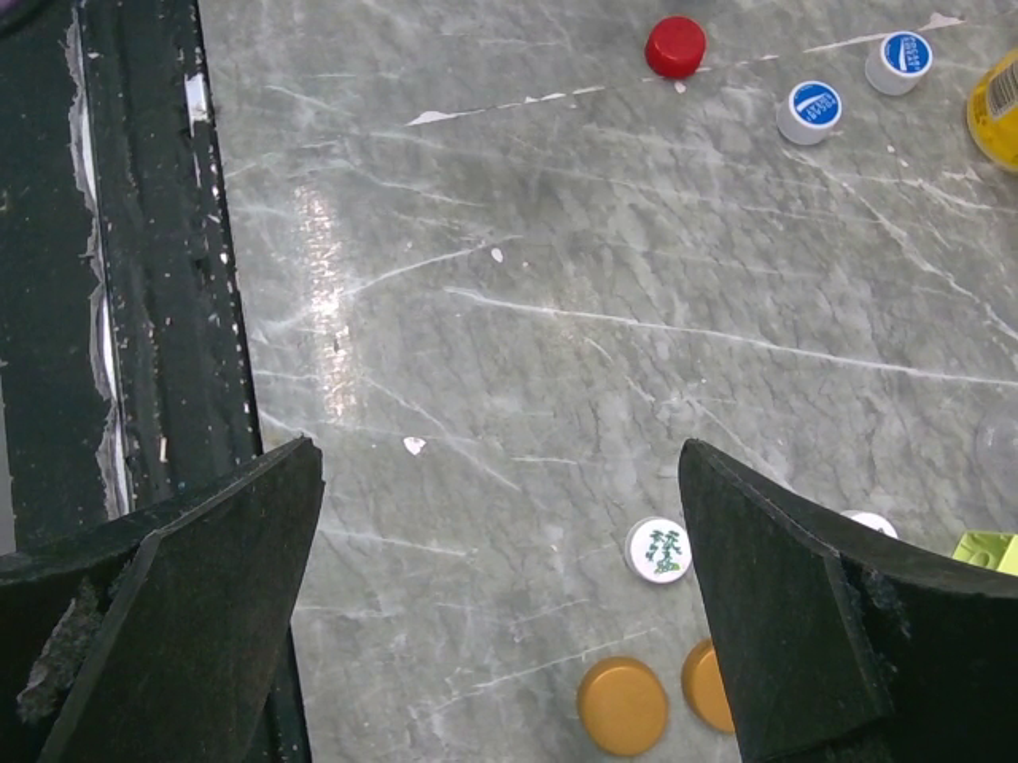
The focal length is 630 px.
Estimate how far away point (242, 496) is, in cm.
10.8
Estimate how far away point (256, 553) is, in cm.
11.4
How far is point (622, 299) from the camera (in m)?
0.322
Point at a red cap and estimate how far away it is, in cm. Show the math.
Location: (676, 46)
Endpoints: (651, 35), (701, 60)
Apparent size = sqrt((701 - 651)**2 + (60 - 35)**2) = 56 px
Real size ~ 3.0 cm
Distance = focal length * real size / apparent size = 630 * 3.0 / 56 = 33.8 cm
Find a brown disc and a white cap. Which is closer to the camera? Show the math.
Brown disc: pixel (621, 698), depth ~ 27.7 cm
White cap: pixel (812, 110), depth ~ 33.0 cm
Compare the depths: 27.7 < 33.0
Closer: brown disc
